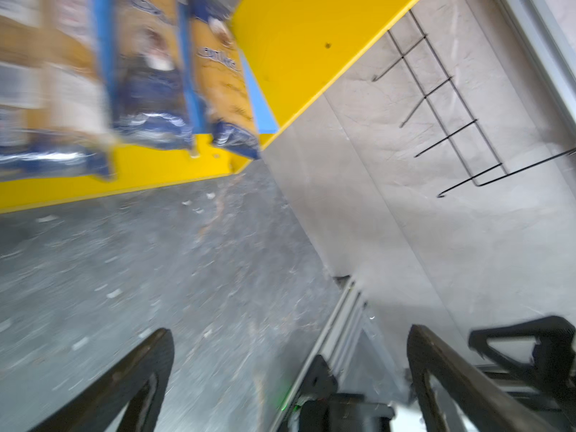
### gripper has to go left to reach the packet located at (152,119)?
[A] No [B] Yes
B

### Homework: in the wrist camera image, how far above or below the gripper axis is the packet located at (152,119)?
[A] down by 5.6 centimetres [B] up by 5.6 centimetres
B

